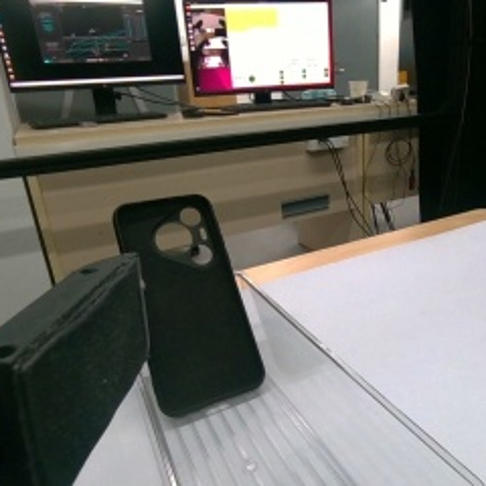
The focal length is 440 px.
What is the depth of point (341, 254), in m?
0.64
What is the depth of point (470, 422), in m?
0.29
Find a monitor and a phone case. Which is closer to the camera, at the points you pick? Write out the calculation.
Monitor: pixel (260, 43), depth ≈ 176.2 cm
Phone case: pixel (207, 369), depth ≈ 32.2 cm
Comparison: 32.2 < 176.2
Closer: phone case
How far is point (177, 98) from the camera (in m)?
1.85
